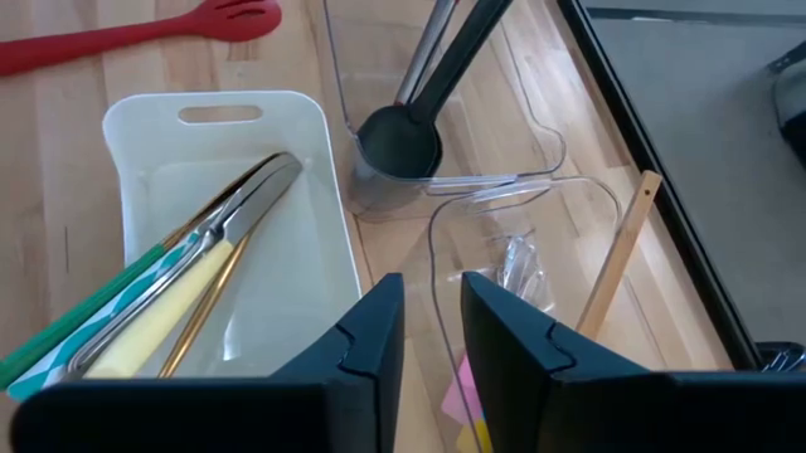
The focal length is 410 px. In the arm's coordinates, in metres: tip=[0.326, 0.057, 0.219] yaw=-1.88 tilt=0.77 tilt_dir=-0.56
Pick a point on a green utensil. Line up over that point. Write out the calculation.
Green utensil: pixel (76, 313)
Going straight down, the gripper lands at: (344, 355)
Error right in the image ≈ -0.149 m
Error up in the image ≈ 0.010 m
Image right, in the arm's axes = (cos(yaw), sin(yaw)) = (cos(-1.88), sin(-1.88)) = (-0.304, -0.953)
Image up, in the arm's axes = (-sin(yaw), cos(yaw)) = (0.953, -0.304)
Move = error right * image right + error up * image up = -0.149 * (-0.304, -0.953) + 0.010 * (0.953, -0.304) = (0.055, 0.139) m
Goal = tip + move = (0.326, 0.057) + (0.055, 0.139) = (0.381, 0.196) m
Length of the move = sqrt(0.055^2 + 0.139^2) = 0.149 m
Lined up before the move (within 0.02 m)? 0.149 >= 0.02, so no
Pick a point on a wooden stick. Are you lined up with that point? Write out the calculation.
Wooden stick: pixel (625, 252)
Going straight down, the gripper lands at: (344, 355)
Error right in the image ≈ 0.204 m
Error up in the image ≈ 0.075 m
Image right, in the arm's axes = (cos(yaw), sin(yaw)) = (cos(-1.88), sin(-1.88)) = (-0.304, -0.953)
Image up, in the arm's axes = (-sin(yaw), cos(yaw)) = (0.953, -0.304)
Move = error right * image right + error up * image up = 0.204 * (-0.304, -0.953) + 0.075 * (0.953, -0.304) = (0.009, -0.217) m
Goal = tip + move = (0.326, 0.057) + (0.009, -0.217) = (0.335, -0.160) m
Length of the move = sqrt(0.009^2 + (-0.217)^2) = 0.217 m
Lined up (within 0.02 m)? 0.217 >= 0.02, so no
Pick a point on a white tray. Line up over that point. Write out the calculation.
White tray: pixel (150, 120)
Going straight down, the gripper lands at: (344, 355)
Error right in the image ≈ -0.146 m
Error up in the image ≈ 0.140 m
Image right, in the arm's axes = (cos(yaw), sin(yaw)) = (cos(-1.88), sin(-1.88)) = (-0.304, -0.953)
Image up, in the arm's axes = (-sin(yaw), cos(yaw)) = (0.953, -0.304)
Move = error right * image right + error up * image up = -0.146 * (-0.304, -0.953) + 0.140 * (0.953, -0.304) = (0.178, 0.097) m
Goal = tip + move = (0.326, 0.057) + (0.178, 0.097) = (0.504, 0.154) m
Length of the move = sqrt(0.178^2 + 0.097^2) = 0.203 m
Lined up before the move (within 0.02 m)? 0.203 >= 0.02, so no
